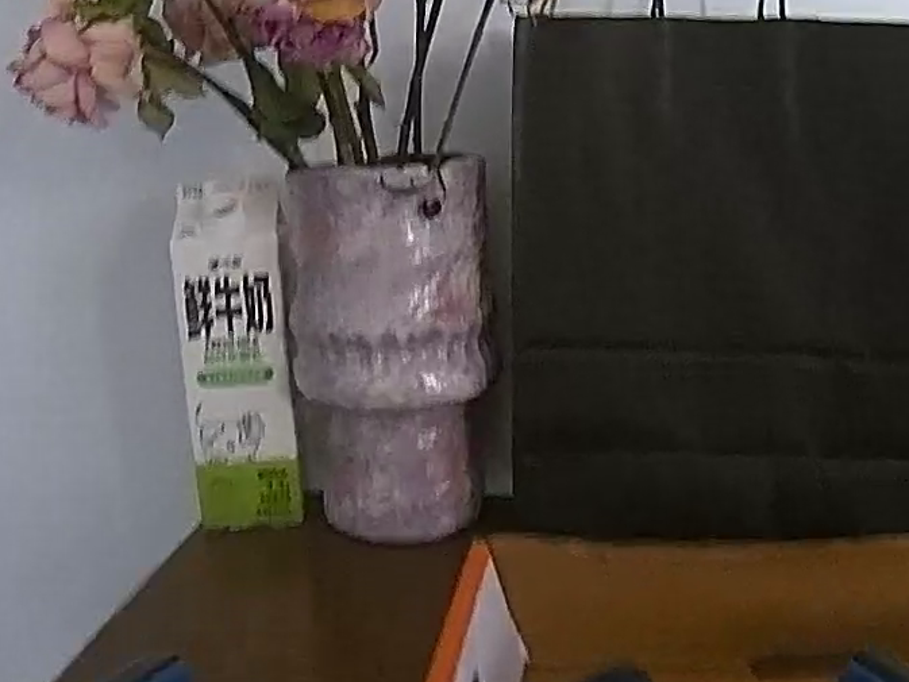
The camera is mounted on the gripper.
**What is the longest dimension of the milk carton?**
About 23.4 cm, I think.

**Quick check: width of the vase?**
The vase: about 12.4 cm.

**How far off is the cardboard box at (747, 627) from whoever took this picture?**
Approximately 48.1 cm.

